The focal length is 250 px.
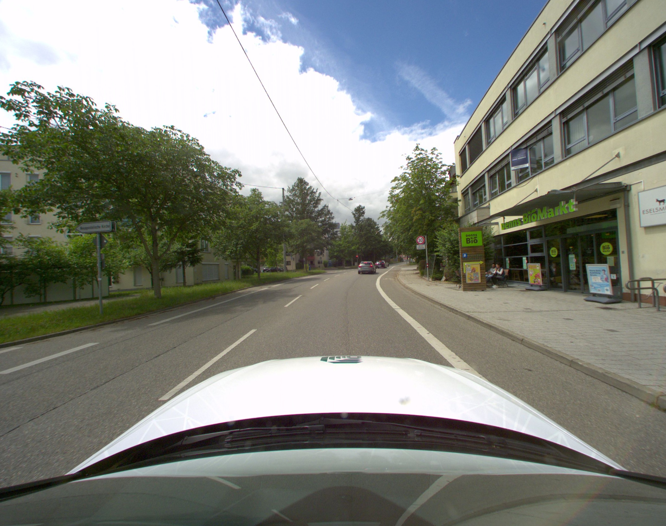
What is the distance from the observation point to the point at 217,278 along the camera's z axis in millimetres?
31107

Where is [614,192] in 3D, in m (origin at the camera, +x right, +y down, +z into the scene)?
(8.51, -2.09, 7.64)

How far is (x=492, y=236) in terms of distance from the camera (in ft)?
46.0

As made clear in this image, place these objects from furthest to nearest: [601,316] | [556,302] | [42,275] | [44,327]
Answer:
[42,275] → [556,302] → [44,327] → [601,316]

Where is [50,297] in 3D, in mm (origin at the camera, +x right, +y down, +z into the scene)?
(-17343, 2122, 15030)

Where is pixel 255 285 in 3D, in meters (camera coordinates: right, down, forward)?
(-6.38, 1.87, 19.23)

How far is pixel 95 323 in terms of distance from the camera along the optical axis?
734 centimetres

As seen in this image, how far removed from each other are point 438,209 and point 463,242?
6.69 meters

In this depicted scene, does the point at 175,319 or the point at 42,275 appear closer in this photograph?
the point at 175,319

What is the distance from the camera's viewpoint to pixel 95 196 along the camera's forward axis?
10694mm

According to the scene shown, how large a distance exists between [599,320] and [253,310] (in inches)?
360

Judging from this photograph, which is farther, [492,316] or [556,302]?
[556,302]

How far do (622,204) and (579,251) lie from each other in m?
2.34

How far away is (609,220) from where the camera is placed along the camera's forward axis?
8548 millimetres

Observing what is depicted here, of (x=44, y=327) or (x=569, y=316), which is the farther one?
(x=44, y=327)

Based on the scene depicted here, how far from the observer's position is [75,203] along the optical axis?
33.8 ft

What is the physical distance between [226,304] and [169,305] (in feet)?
7.89

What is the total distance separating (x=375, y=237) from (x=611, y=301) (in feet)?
211

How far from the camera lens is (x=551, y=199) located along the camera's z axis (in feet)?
28.2

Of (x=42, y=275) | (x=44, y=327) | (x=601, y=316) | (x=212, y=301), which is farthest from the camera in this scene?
(x=42, y=275)

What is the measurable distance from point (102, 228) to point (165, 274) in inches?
792

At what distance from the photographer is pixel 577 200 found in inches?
344

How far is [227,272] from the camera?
33604 mm
